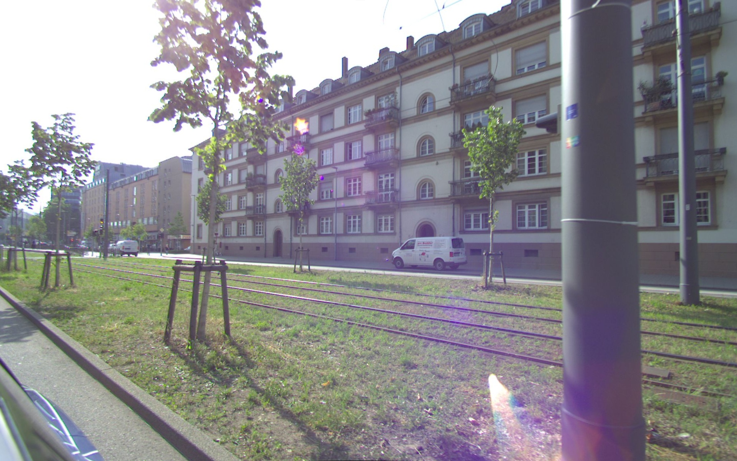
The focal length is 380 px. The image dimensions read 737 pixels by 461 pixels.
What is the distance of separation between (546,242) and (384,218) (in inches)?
494

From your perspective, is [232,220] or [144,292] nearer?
[144,292]

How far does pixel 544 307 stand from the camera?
10.1m

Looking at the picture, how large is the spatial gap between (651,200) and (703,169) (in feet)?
7.58

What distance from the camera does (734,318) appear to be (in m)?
8.32

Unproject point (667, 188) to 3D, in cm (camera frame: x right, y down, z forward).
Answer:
(1489, -192, 1872)

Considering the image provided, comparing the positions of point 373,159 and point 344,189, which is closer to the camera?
point 373,159

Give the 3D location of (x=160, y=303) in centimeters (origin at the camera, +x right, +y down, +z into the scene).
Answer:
(-607, 217, 1149)

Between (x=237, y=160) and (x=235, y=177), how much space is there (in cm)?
205

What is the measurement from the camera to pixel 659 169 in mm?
18978

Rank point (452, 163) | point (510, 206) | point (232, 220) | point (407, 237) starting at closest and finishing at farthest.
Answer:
point (510, 206), point (452, 163), point (407, 237), point (232, 220)

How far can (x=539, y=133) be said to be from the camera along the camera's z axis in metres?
3.42

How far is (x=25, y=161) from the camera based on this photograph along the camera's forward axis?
37.1 ft

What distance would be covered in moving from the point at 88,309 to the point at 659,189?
23.9 m

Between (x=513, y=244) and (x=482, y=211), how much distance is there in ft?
9.82

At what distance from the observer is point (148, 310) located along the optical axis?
10.2m

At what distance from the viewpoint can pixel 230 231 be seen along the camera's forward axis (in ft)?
157

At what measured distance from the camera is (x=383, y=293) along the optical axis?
13995mm

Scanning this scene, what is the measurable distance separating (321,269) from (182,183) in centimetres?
5883

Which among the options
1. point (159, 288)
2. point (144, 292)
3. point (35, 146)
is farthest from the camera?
point (159, 288)

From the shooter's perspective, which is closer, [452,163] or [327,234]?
[452,163]

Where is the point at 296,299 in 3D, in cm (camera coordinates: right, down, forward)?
(-215, 222, 1254)

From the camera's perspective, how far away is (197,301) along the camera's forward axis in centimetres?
1233
